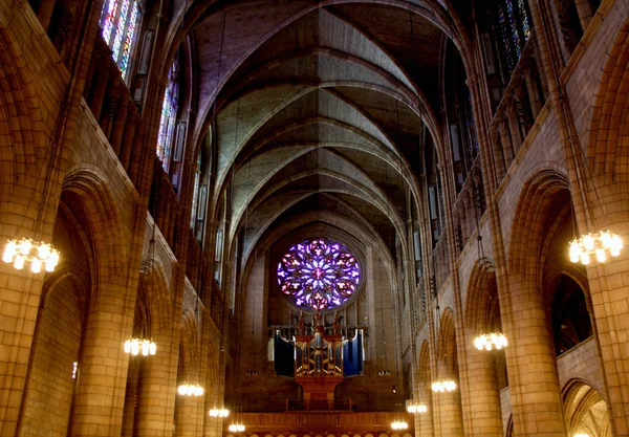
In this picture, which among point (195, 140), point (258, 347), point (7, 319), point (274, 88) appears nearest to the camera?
point (7, 319)

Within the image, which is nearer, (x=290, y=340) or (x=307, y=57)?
(x=307, y=57)

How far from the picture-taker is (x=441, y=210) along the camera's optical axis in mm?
26719

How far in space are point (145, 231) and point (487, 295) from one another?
1110 cm

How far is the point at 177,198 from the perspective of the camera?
22391 millimetres

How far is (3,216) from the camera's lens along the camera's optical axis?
10.4 m

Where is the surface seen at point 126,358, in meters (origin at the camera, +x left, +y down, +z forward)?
(4.53, 3.38, 14.69)

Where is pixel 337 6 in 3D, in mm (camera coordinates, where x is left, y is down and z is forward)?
(-900, -8458, 24391)

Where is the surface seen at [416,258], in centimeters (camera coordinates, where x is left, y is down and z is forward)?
(-537, 209, 3209)

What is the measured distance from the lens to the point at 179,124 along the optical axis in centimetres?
2383

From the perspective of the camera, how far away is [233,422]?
31234 millimetres

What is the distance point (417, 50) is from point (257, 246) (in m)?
18.8

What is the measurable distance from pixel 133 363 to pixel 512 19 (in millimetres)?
18588

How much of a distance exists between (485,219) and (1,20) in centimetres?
1389

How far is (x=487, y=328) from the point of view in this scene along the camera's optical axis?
20.7 metres

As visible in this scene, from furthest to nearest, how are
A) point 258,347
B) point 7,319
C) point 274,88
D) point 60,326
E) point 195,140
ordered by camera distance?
1. point 258,347
2. point 274,88
3. point 195,140
4. point 60,326
5. point 7,319

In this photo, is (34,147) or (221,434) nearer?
(34,147)

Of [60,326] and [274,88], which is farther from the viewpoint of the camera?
[274,88]

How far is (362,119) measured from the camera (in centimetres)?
3036

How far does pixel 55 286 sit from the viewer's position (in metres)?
19.0

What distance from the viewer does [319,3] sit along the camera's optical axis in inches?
930

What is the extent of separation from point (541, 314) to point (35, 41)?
12980 millimetres

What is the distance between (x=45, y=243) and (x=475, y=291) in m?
14.3
